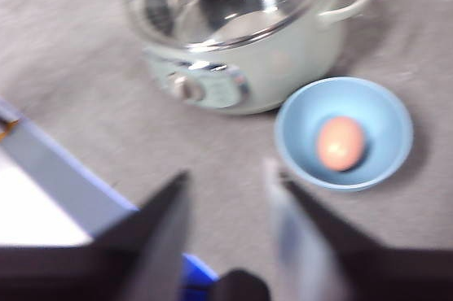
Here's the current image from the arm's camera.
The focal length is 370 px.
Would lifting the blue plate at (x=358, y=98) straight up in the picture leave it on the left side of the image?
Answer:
no
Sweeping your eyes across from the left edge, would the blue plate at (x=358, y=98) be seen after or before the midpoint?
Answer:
after
